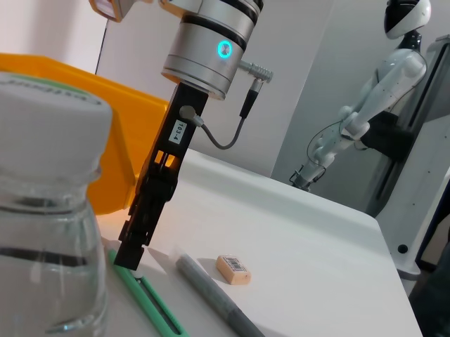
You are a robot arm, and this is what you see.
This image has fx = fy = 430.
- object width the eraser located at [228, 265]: 2.2 centimeters
